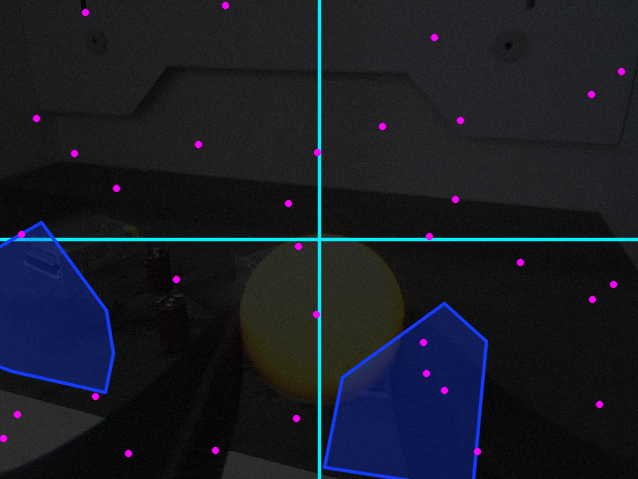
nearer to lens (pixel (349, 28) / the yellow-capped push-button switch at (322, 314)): yellow-capped push-button switch at (322, 314)
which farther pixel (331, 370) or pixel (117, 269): pixel (117, 269)
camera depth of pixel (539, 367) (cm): 48.1
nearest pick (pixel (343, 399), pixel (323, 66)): pixel (343, 399)
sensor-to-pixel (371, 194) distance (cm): 101.2
